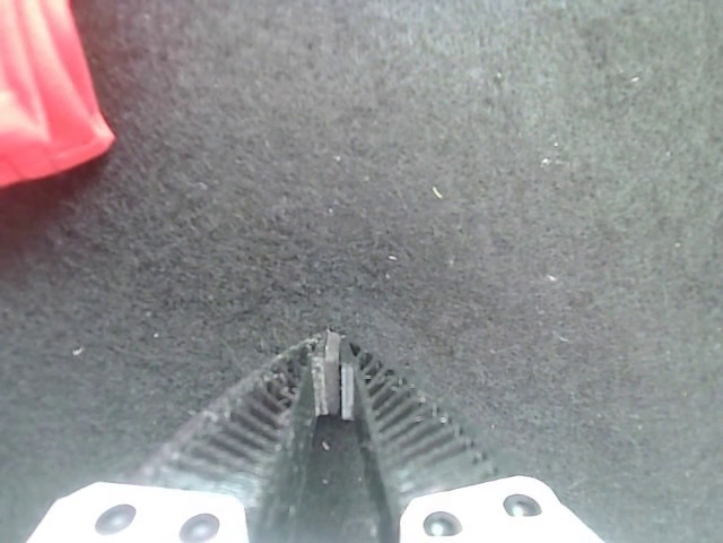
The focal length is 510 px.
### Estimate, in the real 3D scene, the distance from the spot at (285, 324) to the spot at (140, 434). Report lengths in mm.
approximately 49 mm

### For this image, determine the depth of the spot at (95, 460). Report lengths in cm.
approximately 13.7 cm

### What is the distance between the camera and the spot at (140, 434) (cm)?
approximately 13.9 cm

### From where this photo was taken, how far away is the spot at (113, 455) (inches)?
approximately 5.4 in

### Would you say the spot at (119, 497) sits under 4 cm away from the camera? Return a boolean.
false

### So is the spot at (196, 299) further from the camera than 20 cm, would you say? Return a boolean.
false

